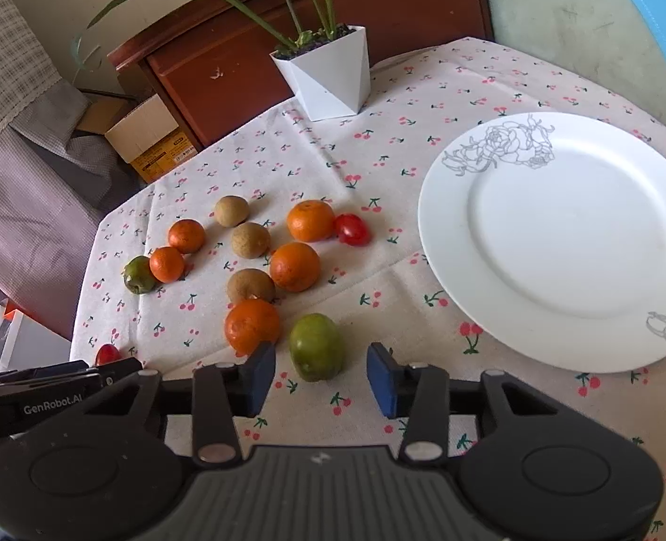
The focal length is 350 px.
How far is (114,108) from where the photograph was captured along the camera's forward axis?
1.843 feet

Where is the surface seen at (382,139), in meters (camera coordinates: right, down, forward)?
(0.044, -0.115, 0.295)

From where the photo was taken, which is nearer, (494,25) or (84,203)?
(494,25)

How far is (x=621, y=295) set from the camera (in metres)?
0.142

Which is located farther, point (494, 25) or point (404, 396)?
point (494, 25)

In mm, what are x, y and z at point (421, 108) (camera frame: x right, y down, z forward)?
(87, -157, 308)

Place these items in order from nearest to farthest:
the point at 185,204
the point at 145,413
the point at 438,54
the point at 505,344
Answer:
the point at 145,413 → the point at 505,344 → the point at 185,204 → the point at 438,54

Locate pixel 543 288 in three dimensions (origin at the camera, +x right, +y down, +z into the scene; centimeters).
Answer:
(11.2, 1.0, 16.3)

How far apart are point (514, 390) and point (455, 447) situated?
0.080 m

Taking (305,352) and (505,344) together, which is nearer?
(505,344)

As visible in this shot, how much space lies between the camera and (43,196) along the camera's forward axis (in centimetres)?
39.1

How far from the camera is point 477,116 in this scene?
0.272m

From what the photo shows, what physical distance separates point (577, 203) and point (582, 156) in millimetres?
50

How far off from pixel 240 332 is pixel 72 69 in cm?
81.5

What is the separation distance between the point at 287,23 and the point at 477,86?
221 mm

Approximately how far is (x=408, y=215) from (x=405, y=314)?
76 mm

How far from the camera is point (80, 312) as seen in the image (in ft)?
0.950

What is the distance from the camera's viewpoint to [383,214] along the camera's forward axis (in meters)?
0.240

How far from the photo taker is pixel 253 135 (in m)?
0.390

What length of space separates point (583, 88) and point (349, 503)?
38.3cm

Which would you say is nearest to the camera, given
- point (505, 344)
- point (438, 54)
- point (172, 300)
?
point (505, 344)

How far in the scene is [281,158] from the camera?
335mm

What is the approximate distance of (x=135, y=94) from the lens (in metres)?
0.640
